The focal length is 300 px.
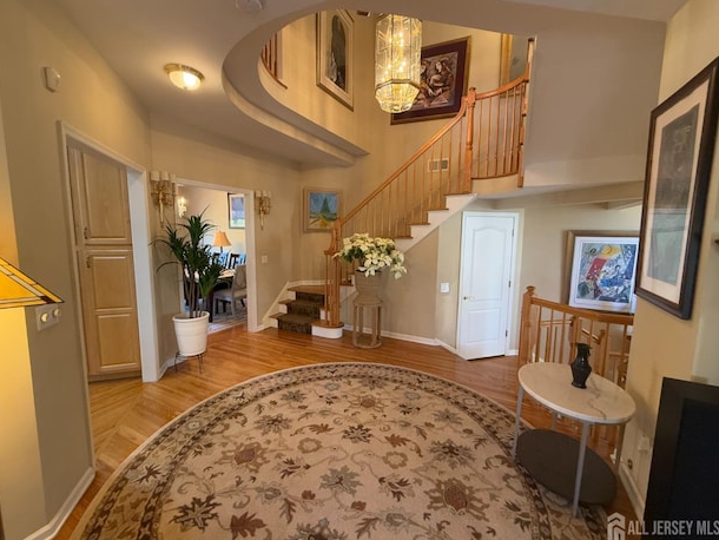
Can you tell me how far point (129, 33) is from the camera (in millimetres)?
1936

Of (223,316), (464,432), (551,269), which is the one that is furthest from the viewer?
(223,316)

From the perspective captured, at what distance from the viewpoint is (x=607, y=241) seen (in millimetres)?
4476

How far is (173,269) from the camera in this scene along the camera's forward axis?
11.9 ft

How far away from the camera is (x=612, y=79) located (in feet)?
7.59

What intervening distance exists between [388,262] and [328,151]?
2158 millimetres

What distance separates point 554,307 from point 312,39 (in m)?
4.50

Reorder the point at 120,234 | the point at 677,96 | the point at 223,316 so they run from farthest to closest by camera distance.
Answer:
1. the point at 223,316
2. the point at 120,234
3. the point at 677,96

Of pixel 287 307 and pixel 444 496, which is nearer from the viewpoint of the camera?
pixel 444 496

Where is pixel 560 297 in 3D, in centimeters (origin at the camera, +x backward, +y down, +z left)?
(-480, 43, -315)

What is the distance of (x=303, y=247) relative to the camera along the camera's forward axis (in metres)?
5.88

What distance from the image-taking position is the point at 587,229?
15.2 ft

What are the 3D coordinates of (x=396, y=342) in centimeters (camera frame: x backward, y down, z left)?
(-466, 111, -57)

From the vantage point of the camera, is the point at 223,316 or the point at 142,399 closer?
the point at 142,399

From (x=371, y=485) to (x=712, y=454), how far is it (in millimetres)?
1639

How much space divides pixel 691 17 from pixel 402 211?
3728 millimetres

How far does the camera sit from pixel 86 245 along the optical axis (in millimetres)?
3000

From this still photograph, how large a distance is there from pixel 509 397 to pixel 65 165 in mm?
4052

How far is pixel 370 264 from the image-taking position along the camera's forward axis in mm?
4053

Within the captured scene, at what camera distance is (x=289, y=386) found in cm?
319

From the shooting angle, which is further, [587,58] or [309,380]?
[309,380]

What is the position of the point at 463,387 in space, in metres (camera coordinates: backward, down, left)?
(-3.25, 1.25, -1.11)

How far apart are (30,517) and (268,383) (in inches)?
72.2
